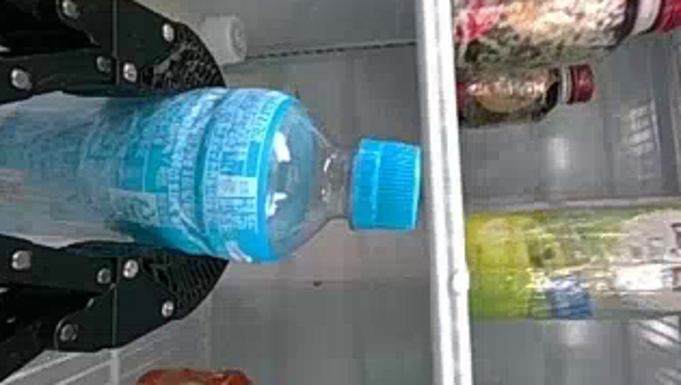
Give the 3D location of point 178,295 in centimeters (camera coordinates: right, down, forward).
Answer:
(-5.1, 3.2, 15.4)

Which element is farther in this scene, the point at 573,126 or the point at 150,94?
the point at 573,126

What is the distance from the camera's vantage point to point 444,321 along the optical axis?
0.643 ft

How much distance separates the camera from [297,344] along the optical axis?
0.574m

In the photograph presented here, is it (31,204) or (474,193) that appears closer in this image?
(31,204)

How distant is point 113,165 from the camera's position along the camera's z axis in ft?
0.496

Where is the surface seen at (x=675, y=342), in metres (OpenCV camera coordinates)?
(0.365, 0.165, 0.491)

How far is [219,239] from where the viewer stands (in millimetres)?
152

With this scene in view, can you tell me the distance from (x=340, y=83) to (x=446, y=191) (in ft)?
1.301

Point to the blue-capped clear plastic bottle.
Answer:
[223,174]

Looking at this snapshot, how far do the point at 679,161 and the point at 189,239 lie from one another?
21.60 inches

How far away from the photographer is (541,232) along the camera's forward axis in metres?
0.225

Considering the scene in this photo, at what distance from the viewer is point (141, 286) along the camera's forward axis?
13.9 centimetres

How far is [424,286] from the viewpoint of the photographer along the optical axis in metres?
0.548

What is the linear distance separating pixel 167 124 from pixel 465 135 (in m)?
0.446

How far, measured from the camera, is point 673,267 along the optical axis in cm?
20.5

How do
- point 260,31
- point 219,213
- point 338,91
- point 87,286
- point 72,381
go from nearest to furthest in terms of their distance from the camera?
point 87,286 < point 219,213 < point 72,381 < point 260,31 < point 338,91

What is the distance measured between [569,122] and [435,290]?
41.7 cm
